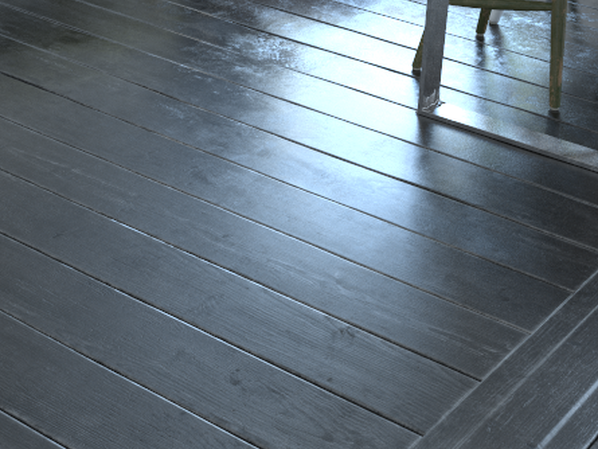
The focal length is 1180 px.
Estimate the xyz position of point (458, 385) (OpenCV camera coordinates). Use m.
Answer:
(0.26, 0.26, 1.89)

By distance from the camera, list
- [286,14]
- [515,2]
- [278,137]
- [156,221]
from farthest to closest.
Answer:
[286,14]
[515,2]
[278,137]
[156,221]

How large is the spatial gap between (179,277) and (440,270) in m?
0.48

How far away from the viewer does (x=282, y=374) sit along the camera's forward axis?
1.91m

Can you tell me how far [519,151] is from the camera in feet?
8.78

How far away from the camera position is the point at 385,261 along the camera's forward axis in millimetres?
2225

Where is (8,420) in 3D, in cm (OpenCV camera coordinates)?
(-43, 29, 179)

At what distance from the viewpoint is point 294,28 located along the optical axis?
10.9 feet

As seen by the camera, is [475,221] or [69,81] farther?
[69,81]

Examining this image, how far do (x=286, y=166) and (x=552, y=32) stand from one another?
30.4 inches

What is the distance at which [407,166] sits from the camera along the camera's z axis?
2.59 m

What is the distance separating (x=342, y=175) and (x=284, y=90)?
475 mm

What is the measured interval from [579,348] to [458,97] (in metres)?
1.09

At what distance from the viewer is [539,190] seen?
98.6 inches

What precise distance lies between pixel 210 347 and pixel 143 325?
13 cm

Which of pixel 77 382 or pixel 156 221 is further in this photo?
pixel 156 221

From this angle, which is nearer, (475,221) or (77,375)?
(77,375)

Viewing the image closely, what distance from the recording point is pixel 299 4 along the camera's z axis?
3.52m

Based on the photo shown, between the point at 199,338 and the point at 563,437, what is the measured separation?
0.62 metres

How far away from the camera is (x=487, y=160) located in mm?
2625

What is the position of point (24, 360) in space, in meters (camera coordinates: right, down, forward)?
(-0.43, 0.22, 1.92)

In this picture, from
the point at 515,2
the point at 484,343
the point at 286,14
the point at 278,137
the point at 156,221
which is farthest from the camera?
the point at 286,14

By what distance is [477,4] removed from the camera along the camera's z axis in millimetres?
2933
